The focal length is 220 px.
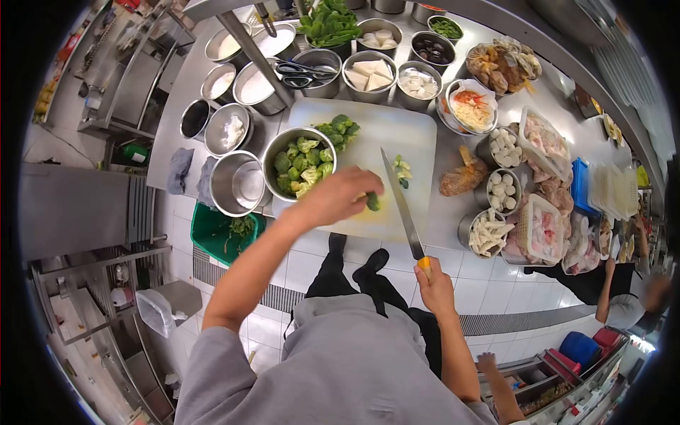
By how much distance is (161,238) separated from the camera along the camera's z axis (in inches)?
53.36

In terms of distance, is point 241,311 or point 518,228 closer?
point 241,311

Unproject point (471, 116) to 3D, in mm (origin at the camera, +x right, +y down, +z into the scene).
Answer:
(301, -228, 443)

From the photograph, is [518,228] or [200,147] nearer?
[518,228]

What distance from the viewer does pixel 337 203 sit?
32.1 centimetres

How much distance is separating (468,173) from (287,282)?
4.199 feet

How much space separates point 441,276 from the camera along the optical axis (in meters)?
0.43

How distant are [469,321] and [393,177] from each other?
148.9cm

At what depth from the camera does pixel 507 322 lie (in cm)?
130.4

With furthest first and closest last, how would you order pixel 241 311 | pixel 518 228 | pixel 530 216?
pixel 518 228 → pixel 530 216 → pixel 241 311

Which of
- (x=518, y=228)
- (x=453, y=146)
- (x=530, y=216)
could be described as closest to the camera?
(x=530, y=216)

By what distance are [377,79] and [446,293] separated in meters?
0.52

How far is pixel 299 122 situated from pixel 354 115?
145 millimetres

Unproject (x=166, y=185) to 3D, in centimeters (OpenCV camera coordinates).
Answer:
(-65.4, -8.0, 56.8)

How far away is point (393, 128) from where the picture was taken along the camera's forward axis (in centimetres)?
52.3

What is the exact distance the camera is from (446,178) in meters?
0.52

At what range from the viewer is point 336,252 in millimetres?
1270

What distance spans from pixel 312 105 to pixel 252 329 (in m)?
1.67

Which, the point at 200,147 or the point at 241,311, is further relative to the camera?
the point at 200,147

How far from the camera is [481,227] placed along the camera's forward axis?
0.46m

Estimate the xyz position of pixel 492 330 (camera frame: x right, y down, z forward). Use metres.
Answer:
(1.166, 1.000, 1.295)

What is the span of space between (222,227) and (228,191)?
2.308 ft

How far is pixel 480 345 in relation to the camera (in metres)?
1.28
